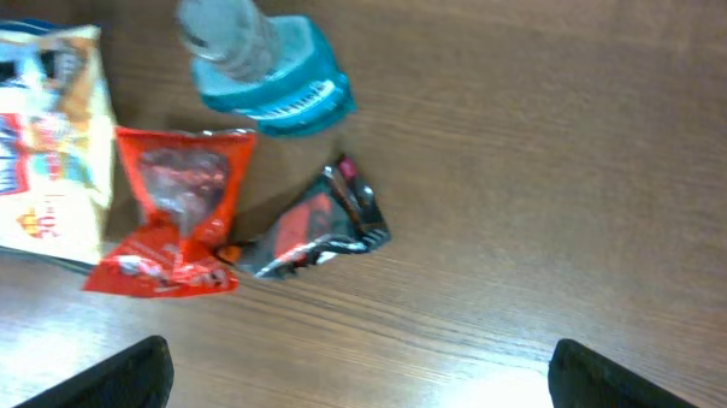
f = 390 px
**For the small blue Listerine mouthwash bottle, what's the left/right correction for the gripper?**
Roughly 44 millimeters to the left.

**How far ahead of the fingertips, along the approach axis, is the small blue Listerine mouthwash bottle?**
Around 128 millimeters forward.

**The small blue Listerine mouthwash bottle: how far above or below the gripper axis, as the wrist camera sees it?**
Target offset 53 millimeters up.

